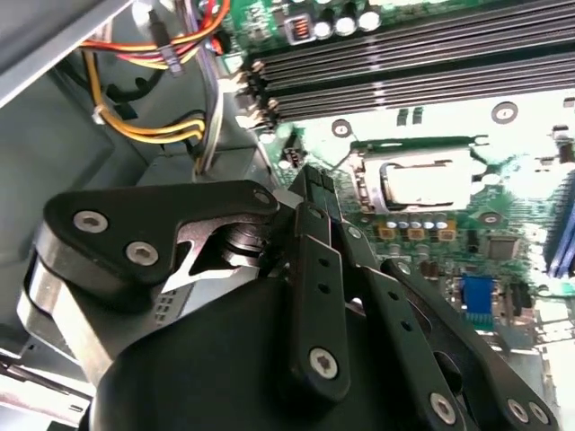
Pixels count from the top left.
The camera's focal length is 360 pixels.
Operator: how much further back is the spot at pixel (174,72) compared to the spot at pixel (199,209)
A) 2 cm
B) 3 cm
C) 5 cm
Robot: C
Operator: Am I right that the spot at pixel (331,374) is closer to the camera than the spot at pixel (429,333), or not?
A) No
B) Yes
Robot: B
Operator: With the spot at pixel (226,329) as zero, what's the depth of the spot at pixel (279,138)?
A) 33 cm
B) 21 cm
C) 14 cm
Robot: C
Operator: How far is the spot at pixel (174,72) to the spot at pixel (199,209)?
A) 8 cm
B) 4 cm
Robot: A
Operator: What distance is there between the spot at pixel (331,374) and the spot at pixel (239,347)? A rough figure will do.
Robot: 2 cm.
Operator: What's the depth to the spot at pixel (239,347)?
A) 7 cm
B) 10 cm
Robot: A
